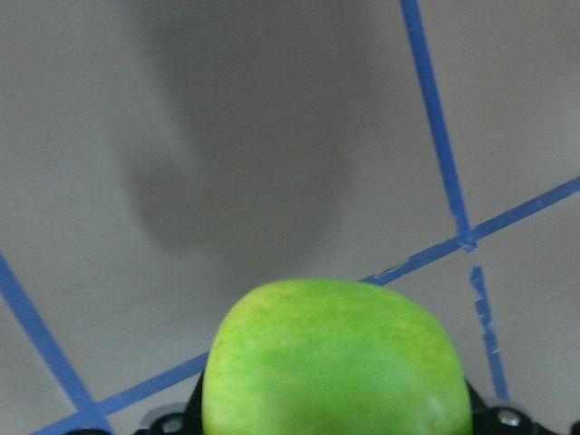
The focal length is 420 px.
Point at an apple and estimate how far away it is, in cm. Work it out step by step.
Pixel: (314, 357)
Opposite edges: (208, 357), (458, 357)
Apparent size = 458 - 208 = 250 px
Actual size: about 8.8 cm
Distance from the camera = focal length * actual size / apparent size = 420 * 8.8 / 250 = 14.8 cm
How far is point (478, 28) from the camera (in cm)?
24.1
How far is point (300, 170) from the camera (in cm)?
24.4
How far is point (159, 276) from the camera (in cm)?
24.4
